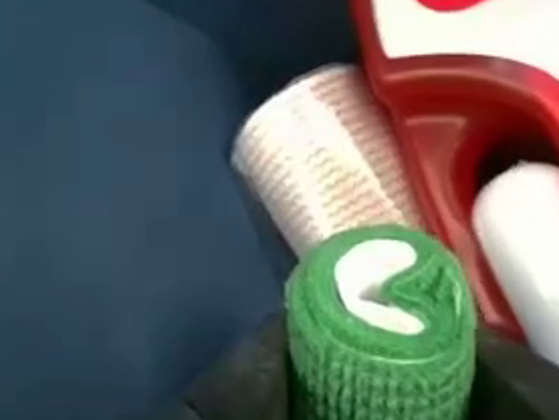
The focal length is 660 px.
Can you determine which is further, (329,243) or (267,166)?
(267,166)

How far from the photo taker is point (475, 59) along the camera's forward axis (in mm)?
154

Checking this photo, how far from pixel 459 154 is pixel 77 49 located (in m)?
0.098

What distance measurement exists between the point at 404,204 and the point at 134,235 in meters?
0.067

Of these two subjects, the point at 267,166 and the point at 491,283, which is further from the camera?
the point at 267,166

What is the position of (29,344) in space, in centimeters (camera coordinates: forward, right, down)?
(12.7, -4.7, 2.6)

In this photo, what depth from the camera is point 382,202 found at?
0.165 metres

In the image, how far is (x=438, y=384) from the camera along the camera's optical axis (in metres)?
0.081

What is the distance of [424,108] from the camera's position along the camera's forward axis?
16.6cm

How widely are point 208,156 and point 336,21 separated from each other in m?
0.059

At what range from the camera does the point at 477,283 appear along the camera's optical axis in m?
0.154

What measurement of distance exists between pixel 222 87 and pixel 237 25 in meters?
0.019

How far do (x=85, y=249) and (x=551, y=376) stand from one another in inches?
3.97

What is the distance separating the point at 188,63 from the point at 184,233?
5.5 cm

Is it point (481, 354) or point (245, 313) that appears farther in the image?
point (245, 313)

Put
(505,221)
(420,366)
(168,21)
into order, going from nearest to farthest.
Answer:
(420,366), (505,221), (168,21)

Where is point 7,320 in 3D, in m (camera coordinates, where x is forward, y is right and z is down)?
(0.126, -0.051, 0.021)

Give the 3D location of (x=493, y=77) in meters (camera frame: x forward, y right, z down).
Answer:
(0.152, 0.050, -0.031)

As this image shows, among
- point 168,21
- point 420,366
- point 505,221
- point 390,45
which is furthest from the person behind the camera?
point 168,21

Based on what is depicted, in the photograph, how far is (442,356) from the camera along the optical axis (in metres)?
0.080

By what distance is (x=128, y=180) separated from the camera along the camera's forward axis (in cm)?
16.1

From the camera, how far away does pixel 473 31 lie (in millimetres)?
156

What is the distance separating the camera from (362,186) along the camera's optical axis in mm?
167
